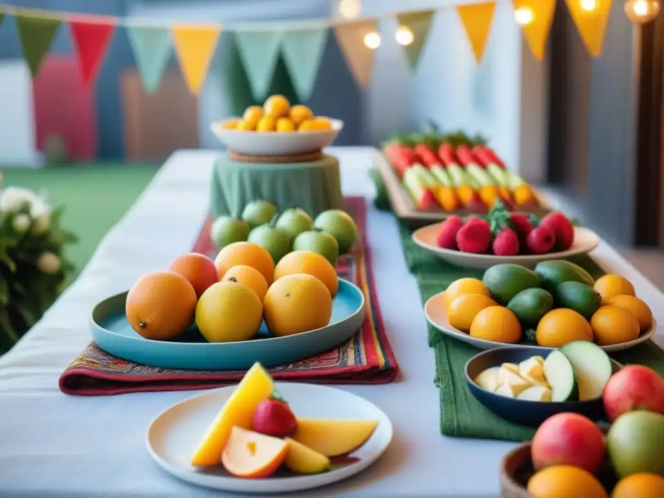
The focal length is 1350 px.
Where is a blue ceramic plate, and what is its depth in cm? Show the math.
Location: (224, 353)
Edge pixels: (96, 342), (361, 325)
Span in the image = √((361 − 96)² + (342 − 325)²) = 266 px
Physical span ≈ 32.6 cm
Distance from the camera = focal length × physical span ÷ span in the image = 1350 × 32.6 ÷ 266 = 165.5 cm
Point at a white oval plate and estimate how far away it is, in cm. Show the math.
Location: (303, 404)
Edge pixels: (148, 444), (391, 428)
Span in the image = √((391 − 148)² + (444 − 428)²) = 244 px
Physical span ≈ 26.1 cm
Distance from the camera = focal length × physical span ÷ span in the image = 1350 × 26.1 ÷ 244 = 144.4 cm
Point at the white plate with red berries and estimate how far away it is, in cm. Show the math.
Location: (268, 437)
Edge pixels: (146, 441), (391, 431)
Span in the image = √((391 − 146)² + (441 − 431)²) = 245 px
Physical span ≈ 24.8 cm
Distance from the camera = focal length × physical span ÷ span in the image = 1350 × 24.8 ÷ 245 = 136.7 cm
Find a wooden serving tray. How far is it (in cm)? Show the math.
Location: (426, 216)
Edge pixels: (387, 192), (550, 211)
Span in the image = √((550 − 387)² + (211 − 192)²) = 164 px
Physical span ≈ 30.8 cm
Distance from the camera = focal length × physical span ÷ span in the image = 1350 × 30.8 ÷ 164 = 253.5 cm
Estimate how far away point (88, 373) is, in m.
1.60
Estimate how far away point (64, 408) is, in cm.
155.9
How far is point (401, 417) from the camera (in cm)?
151.9
